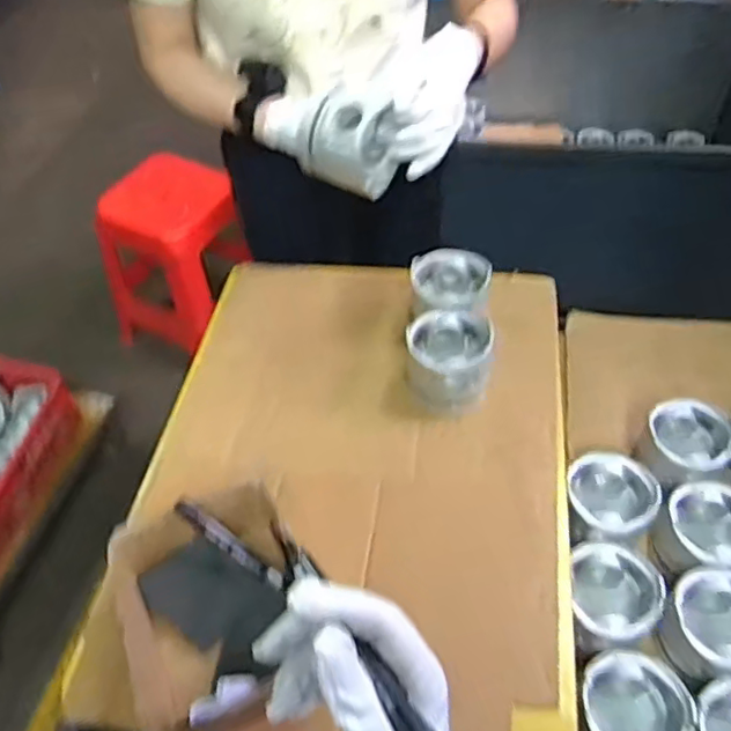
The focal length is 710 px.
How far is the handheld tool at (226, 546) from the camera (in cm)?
70.9
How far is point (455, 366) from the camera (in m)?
0.841
